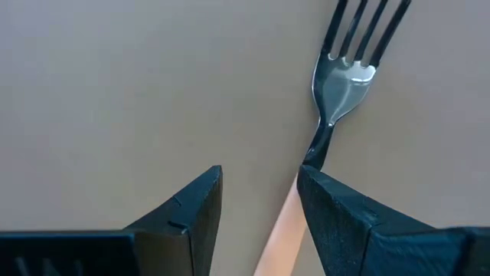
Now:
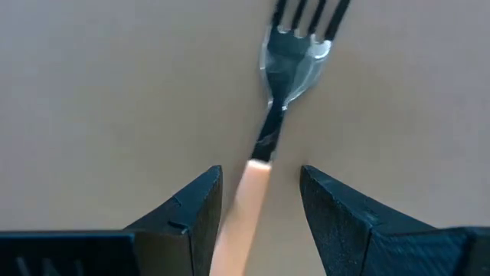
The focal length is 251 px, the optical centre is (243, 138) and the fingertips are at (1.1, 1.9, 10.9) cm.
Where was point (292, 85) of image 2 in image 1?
[338, 105]
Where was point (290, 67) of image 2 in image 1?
[337, 90]
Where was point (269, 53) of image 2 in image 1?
[319, 78]
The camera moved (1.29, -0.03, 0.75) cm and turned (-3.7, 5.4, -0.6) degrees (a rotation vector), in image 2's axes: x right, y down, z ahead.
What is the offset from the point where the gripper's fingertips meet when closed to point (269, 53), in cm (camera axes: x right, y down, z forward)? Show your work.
Match in image 1: (319, 78)
Lens distortion: small
With the camera's turn undone = (319, 78) rotated by (3.7, -5.4, 0.6) degrees = (296, 63)
Parallax in x = 296 - 269 = 27 px
Pixels from centre = 296 - 243 = 53 px
Depth = (focal length * move right - pixels from centre * move ahead) / parallax = (251 * 1.29 - 53 * 0.75) / 27 = (323.79 - 39.75) / 27 = 284.04 / 27 = 10.5 cm
Right of the camera = (x - centre x) * depth / focal length = (269 - 243) * 10.5 / 251 = 1.1 cm
Down from the camera = (y - centre y) * depth / focal length = (53 - 138) * 10.5 / 251 = -3.6 cm
Offset = (right, down, depth) - fingertips = (1.1, -3.6, 10.5) - (1.1, 1.9, 10.9) = (0.0, -5.5, -0.4) cm
If I closed now, would that point be between the fingertips? no
